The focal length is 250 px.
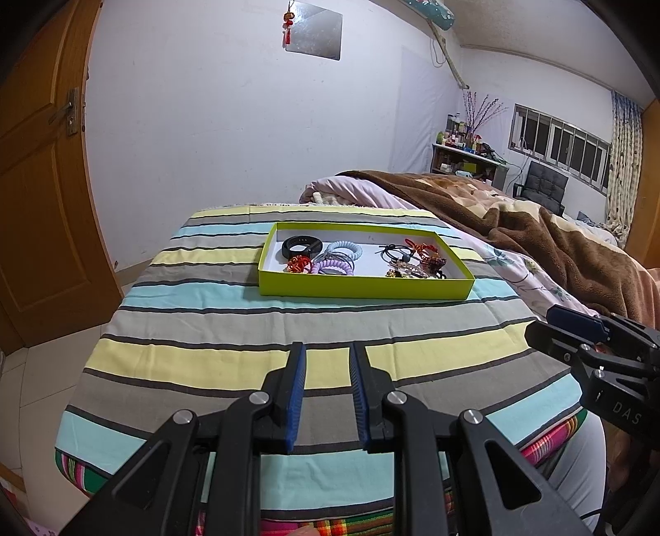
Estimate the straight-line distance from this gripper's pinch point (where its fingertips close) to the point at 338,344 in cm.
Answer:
11.2

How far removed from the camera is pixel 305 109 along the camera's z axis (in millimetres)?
1227

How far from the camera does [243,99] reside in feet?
3.284

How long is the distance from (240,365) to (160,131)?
4.052 ft

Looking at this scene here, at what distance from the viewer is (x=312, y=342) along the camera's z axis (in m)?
0.240

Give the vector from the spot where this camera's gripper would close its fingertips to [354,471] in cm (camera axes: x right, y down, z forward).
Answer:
(1.9, 9.4, 0.7)

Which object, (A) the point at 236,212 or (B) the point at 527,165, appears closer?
(A) the point at 236,212

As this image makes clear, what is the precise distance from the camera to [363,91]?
135.6 centimetres

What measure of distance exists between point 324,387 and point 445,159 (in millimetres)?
2680

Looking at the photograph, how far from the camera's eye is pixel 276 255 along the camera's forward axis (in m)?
0.368

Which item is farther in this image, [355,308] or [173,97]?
[173,97]

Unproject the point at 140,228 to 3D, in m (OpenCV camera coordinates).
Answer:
(-0.953, -0.281, 1.027)

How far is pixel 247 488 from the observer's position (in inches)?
1.69

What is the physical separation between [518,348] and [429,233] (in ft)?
0.814

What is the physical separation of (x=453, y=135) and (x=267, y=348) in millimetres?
2771

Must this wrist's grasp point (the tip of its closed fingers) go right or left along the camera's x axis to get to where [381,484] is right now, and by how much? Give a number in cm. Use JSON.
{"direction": "right", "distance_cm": 3.7}

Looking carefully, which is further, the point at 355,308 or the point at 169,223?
the point at 169,223

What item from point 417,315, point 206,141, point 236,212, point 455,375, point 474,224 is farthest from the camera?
point 206,141

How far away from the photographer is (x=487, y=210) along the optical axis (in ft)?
2.439

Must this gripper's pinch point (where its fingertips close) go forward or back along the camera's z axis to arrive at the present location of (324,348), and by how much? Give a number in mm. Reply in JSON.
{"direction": "forward", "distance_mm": 104}

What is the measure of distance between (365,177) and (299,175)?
30.04 inches

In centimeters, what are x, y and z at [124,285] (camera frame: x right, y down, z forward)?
(-108.7, 0.9, 104.8)

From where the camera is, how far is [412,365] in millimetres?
222

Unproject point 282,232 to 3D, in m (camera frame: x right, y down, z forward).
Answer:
(-0.071, -0.082, 0.399)

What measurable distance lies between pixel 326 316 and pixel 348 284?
0.044 m

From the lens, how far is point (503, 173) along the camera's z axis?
1.871 meters

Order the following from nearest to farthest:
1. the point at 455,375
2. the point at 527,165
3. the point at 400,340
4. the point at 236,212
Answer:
1. the point at 455,375
2. the point at 400,340
3. the point at 236,212
4. the point at 527,165
